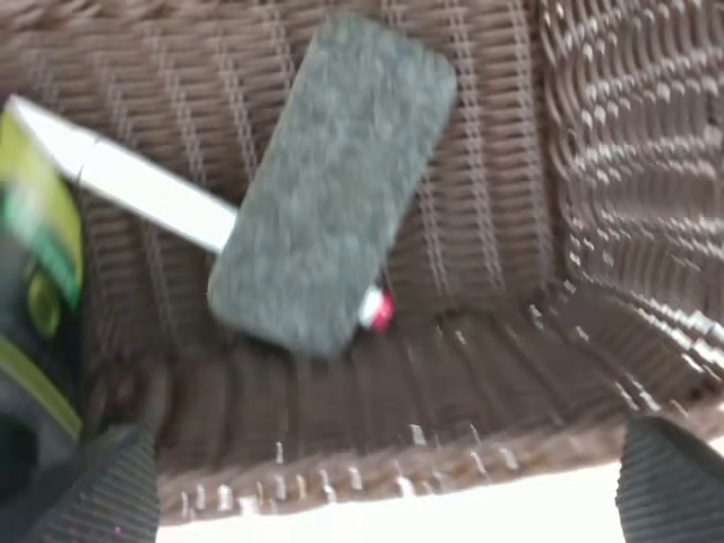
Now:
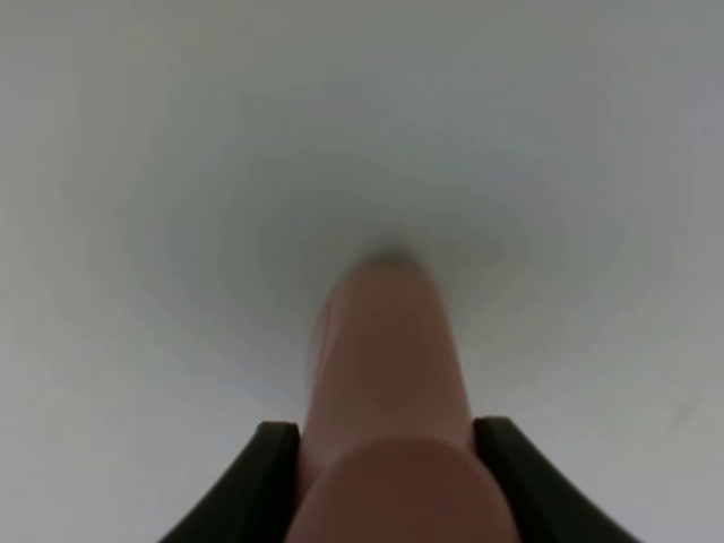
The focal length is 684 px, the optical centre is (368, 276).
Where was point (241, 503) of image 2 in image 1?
on the gripper
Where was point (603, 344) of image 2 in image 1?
out of view
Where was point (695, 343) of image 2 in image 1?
out of view
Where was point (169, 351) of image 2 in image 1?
out of view
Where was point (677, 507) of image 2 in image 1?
out of view
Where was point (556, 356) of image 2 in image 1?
out of view
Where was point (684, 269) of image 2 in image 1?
out of view
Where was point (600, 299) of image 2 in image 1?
out of view
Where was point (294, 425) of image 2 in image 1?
on the gripper
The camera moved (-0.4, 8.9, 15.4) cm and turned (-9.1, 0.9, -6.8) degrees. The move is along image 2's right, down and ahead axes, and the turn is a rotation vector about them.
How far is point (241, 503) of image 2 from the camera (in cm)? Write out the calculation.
In image 1: it moves with the camera, so can't triangulate
Estimated depth ≈ 9.1 cm
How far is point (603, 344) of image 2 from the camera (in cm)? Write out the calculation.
In image 1: out of view, so can't triangulate
Estimated depth ≈ 16.1 cm
